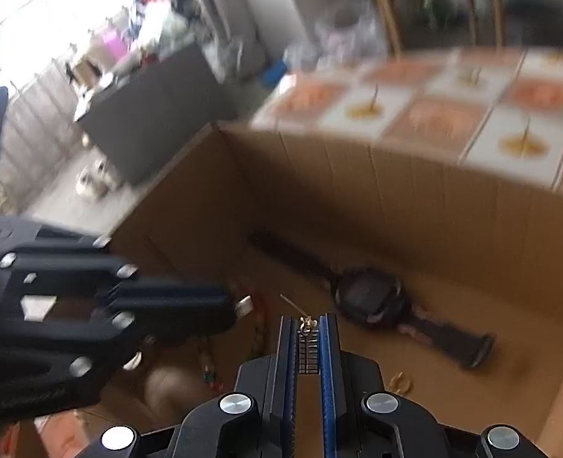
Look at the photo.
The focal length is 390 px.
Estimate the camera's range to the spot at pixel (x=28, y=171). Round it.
Around 2.1 m.
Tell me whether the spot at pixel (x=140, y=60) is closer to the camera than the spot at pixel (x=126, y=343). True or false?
False.
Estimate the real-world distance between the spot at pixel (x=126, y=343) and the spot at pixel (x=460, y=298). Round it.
Around 0.2 m.
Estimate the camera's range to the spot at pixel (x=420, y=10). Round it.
Around 1.4 m.
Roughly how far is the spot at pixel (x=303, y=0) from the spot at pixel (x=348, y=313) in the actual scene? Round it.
Around 1.5 m.
